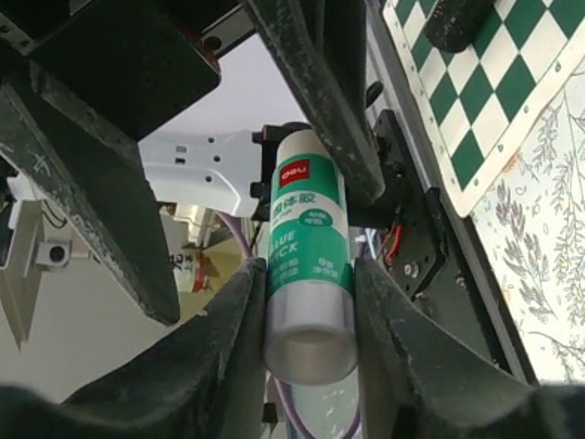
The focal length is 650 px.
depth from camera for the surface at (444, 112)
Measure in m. 0.549
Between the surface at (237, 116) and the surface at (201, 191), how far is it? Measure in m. 0.400
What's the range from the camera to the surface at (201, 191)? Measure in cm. 53.3
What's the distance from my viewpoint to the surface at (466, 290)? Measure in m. 0.492
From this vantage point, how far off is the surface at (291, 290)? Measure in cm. 13.0
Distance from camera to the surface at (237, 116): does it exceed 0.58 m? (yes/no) yes
